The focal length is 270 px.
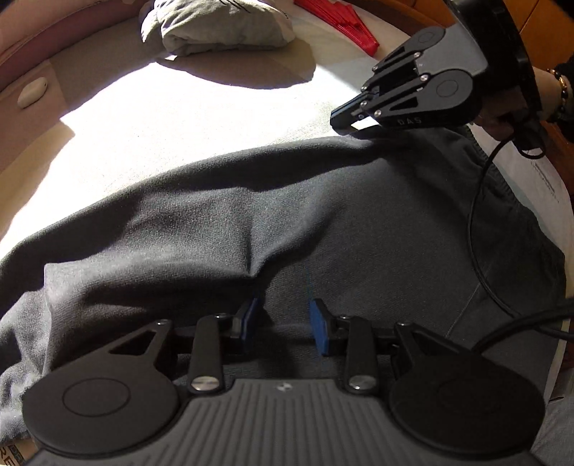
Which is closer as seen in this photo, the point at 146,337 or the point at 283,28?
the point at 146,337

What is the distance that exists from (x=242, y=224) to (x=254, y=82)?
175mm

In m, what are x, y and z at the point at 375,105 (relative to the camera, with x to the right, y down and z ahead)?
(0.072, -0.107, 0.181)

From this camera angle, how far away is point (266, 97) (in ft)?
0.796

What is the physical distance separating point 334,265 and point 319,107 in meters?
0.172

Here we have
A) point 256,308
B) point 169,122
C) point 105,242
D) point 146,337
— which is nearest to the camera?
point 146,337

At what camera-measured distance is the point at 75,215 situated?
0.153m

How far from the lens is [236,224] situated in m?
0.177

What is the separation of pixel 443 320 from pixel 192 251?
18.9cm

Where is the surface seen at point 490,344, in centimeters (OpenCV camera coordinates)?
(18.4, 9.1, 17.2)

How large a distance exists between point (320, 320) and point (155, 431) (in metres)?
0.085

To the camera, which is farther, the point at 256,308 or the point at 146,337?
the point at 256,308

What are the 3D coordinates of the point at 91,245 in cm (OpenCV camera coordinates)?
(-13.6, 0.2, 15.4)

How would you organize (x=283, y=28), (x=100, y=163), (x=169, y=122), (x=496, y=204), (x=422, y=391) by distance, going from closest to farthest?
(x=422, y=391) → (x=100, y=163) → (x=169, y=122) → (x=496, y=204) → (x=283, y=28)

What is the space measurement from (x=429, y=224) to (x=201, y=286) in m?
0.186

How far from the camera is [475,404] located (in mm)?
42

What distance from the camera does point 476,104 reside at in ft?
0.357

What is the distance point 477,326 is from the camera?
0.176 meters

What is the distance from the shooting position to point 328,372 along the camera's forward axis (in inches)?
5.79

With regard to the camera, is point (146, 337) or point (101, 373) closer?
point (101, 373)

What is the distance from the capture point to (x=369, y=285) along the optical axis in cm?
17.5

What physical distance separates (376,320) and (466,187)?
189mm

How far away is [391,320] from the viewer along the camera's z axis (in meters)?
0.167
